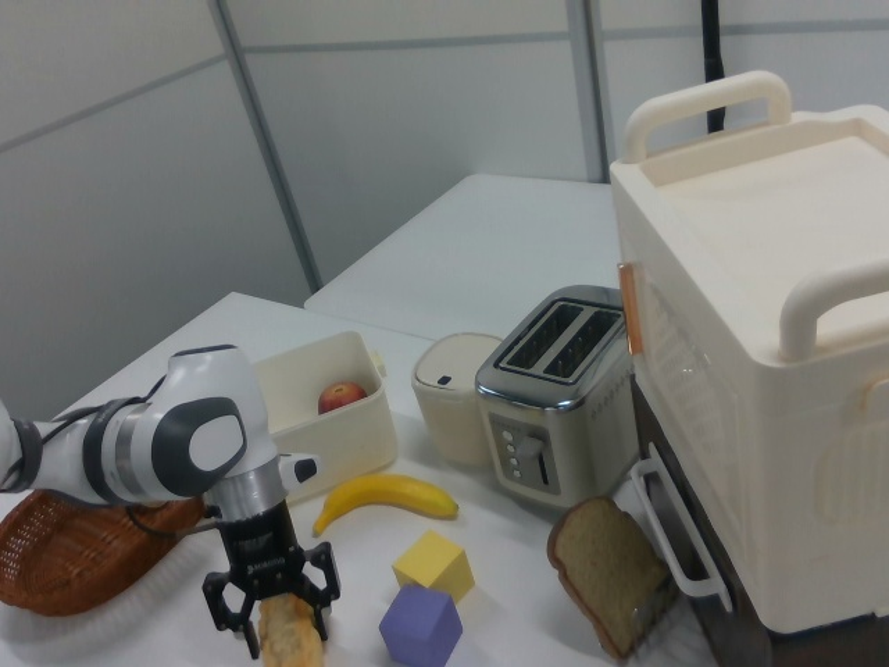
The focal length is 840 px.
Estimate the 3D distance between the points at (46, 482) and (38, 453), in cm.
3.2
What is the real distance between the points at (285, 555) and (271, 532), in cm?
4.1
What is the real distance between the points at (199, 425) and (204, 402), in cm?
3.7
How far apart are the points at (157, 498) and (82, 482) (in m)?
0.08
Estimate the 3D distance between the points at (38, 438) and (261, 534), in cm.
24.2
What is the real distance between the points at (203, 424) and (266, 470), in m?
0.12
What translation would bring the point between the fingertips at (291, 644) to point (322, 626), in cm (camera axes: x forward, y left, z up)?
-1.2, -3.8, 2.4
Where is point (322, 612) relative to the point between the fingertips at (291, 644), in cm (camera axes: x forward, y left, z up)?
-1.0, -3.8, 3.9
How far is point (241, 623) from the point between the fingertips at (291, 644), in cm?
6.4
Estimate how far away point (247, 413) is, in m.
0.87
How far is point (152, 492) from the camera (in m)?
0.79
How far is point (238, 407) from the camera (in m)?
0.86
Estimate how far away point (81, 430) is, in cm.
81.4
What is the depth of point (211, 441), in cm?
80.1
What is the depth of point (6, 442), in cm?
61.5
